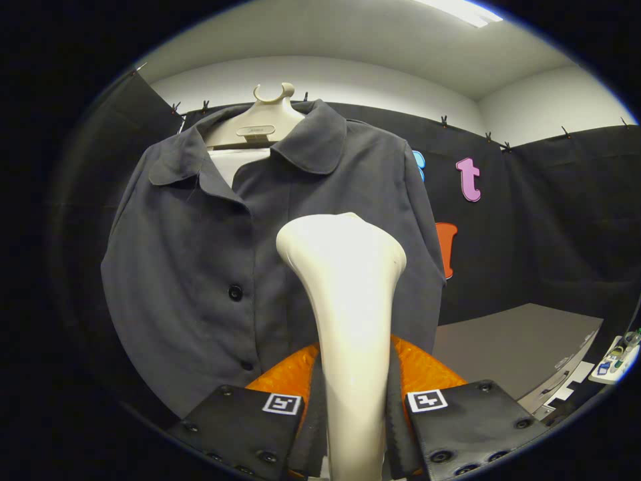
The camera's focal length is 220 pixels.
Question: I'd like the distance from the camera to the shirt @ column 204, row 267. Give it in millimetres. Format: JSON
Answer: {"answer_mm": 217}

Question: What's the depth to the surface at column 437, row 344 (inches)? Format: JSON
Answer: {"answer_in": 13.9}

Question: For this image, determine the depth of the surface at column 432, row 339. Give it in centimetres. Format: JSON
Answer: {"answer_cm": 20.6}

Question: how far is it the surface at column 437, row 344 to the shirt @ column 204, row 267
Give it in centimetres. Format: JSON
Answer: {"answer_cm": 44.3}

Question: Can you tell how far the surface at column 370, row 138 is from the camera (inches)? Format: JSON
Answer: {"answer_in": 10.5}

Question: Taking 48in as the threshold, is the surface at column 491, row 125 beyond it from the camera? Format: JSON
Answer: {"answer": true}

